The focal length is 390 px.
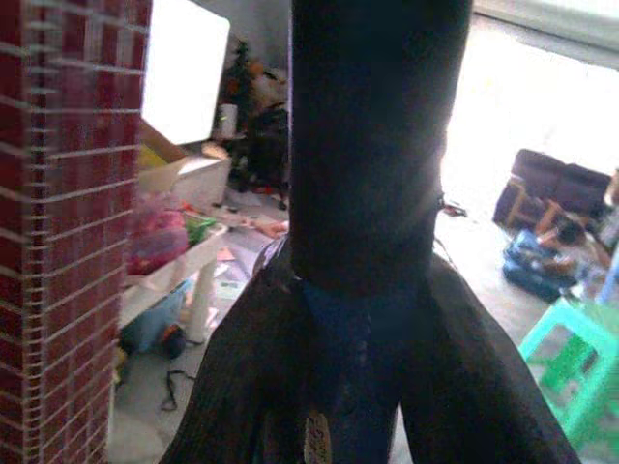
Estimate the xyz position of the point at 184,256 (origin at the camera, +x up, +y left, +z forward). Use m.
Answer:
(-0.068, 0.300, 0.939)

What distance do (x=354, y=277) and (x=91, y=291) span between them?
60.2 centimetres

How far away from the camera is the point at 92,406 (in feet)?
2.238

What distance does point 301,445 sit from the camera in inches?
2.60

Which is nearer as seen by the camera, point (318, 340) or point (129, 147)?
point (318, 340)

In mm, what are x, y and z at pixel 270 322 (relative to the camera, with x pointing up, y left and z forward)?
(-15, 6, 64)

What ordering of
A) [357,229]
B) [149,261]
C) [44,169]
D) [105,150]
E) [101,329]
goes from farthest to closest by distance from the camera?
[149,261], [101,329], [105,150], [44,169], [357,229]

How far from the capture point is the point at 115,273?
611mm

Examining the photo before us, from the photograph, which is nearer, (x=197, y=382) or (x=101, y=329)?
(x=197, y=382)

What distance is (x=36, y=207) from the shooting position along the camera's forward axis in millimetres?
425

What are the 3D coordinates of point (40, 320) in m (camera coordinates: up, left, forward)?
(-0.114, 0.335, 0.487)

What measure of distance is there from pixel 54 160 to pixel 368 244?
1.534 ft

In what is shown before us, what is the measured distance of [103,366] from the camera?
67.5cm

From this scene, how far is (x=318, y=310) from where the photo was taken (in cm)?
6.9

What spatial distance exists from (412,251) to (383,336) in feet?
0.054

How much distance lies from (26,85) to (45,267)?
0.680ft

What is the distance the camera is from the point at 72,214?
0.477m

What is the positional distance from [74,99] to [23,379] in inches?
14.42

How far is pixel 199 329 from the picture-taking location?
3.910 feet

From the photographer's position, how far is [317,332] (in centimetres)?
6.9

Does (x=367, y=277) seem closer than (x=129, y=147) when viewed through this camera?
Yes

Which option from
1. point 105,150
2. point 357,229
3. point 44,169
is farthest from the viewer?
point 105,150
